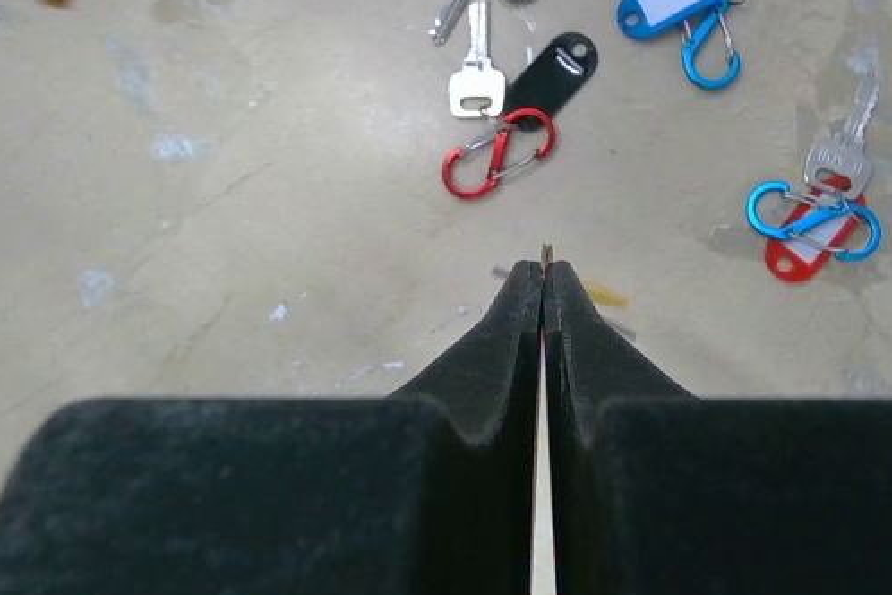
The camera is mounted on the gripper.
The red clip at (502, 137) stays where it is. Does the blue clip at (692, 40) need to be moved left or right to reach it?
left
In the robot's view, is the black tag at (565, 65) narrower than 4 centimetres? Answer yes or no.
yes
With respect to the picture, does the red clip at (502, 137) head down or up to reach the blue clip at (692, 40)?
up
